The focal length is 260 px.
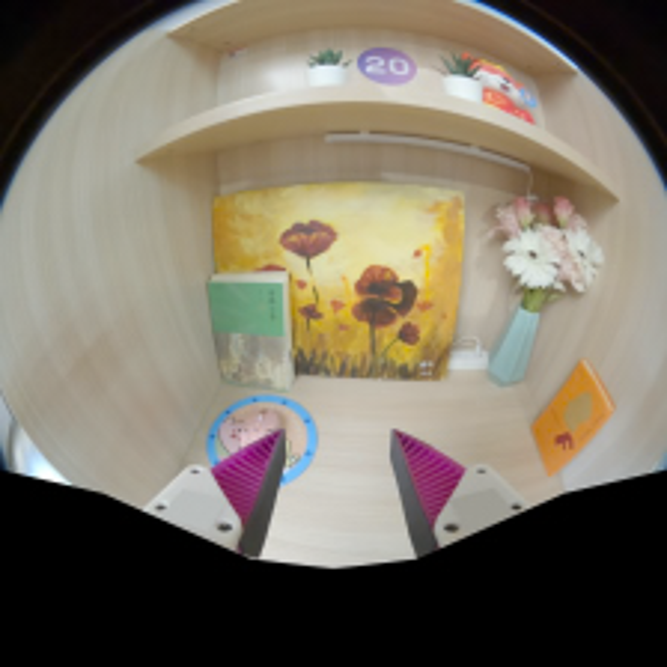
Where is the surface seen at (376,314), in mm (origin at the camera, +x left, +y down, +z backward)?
(-82, -36, -498)

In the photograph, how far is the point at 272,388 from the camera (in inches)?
21.67

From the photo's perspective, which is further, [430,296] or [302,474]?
[430,296]

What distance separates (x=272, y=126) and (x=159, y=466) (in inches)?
22.04

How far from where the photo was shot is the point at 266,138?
36.6 cm

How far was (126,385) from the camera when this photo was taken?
0.895 feet

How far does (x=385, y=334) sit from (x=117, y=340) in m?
0.47

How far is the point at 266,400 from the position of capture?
523 mm

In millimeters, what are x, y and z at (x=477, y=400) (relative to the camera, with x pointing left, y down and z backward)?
(-312, 147, -490)

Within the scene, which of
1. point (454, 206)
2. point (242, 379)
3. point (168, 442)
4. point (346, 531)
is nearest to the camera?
point (346, 531)

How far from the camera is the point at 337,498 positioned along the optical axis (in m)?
0.35

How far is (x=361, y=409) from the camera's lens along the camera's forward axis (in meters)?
0.50

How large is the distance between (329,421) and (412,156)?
53.3cm

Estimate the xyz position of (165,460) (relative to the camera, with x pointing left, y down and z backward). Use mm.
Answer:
(296, 223, -341)

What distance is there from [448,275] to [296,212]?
30.5cm

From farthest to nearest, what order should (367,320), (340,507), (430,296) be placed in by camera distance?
(367,320), (430,296), (340,507)

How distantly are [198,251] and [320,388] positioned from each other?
37.9 cm

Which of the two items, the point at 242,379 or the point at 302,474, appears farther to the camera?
the point at 242,379

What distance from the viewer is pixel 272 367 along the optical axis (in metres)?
0.53

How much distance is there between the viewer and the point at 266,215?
0.45 m

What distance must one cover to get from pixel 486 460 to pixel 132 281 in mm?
646

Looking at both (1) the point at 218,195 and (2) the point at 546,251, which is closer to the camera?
(2) the point at 546,251

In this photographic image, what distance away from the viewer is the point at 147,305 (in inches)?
12.49
